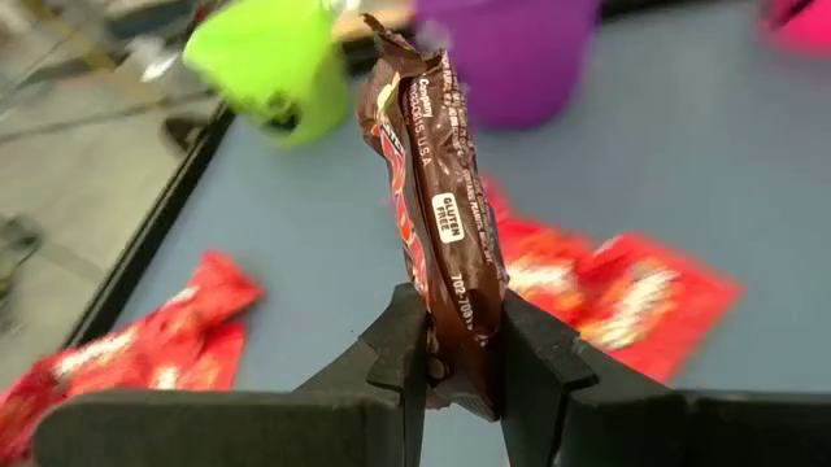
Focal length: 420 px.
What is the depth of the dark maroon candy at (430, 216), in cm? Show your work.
Physical span ≈ 2.0 cm
Edge pixels: (398, 225), (487, 202)
Apparent span = √((487 - 398)² + (225 - 202)²) = 92 px
Depth = focal length × physical span / apparent span = 420 × 2.0 / 92 = 9.1 cm
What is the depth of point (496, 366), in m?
0.088
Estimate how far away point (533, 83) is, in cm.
32.5
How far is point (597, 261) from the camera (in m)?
0.264
